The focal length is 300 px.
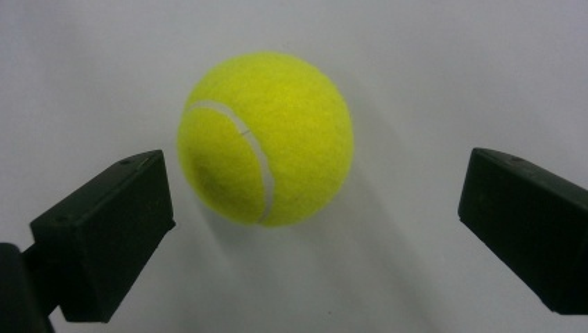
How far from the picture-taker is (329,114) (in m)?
0.097

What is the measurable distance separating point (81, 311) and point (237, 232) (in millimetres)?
88

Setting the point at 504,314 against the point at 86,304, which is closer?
the point at 86,304

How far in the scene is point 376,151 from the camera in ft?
0.507

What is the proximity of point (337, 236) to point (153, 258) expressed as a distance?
9.0cm

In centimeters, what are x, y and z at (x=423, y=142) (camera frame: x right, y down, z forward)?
(6.7, -1.2, 15.5)

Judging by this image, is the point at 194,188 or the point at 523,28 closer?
the point at 194,188

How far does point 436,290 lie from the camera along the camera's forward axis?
0.462 ft

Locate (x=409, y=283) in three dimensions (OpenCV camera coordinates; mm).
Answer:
(55, 56, 142)

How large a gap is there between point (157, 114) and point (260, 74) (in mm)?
90

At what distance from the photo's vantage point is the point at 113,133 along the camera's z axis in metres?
0.157

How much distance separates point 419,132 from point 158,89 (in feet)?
0.460

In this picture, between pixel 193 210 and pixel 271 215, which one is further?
pixel 193 210

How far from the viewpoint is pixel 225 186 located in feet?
0.312

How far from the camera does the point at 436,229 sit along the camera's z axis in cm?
14.7

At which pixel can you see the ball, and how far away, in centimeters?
(266, 139), 9.0 centimeters

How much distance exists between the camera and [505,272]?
14.2 cm

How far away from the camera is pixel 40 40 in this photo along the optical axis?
168mm
